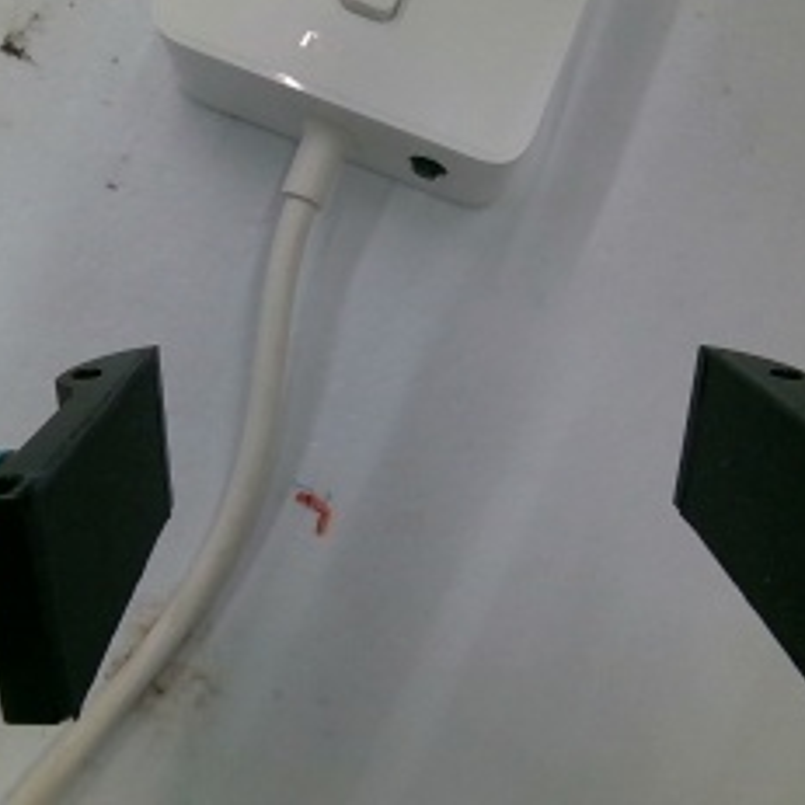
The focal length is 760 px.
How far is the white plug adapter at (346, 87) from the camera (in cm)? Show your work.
Actual size ≈ 8.3 cm
Endpoints: (186, 87), (552, 87)
Size in pixels = 552 − 186 = 366 px
Depth = focal length × actual size ÷ size in pixels = 760 × 8.3 ÷ 366 = 17.2 cm
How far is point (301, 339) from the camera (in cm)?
18.4
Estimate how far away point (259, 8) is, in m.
0.158
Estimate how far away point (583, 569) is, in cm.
18.3
